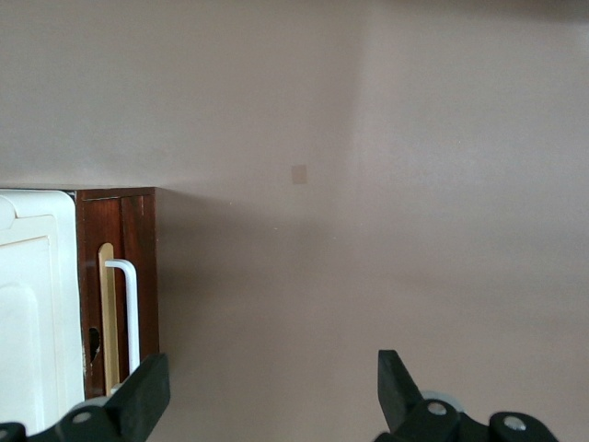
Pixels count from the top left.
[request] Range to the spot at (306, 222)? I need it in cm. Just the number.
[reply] 58.5
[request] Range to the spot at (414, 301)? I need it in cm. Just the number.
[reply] 60.6
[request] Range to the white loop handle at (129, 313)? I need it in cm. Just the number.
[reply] 43.3
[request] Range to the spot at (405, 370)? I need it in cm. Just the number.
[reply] 12.7
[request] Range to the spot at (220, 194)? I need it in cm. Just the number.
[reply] 57.7
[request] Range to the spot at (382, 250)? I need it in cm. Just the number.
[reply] 59.4
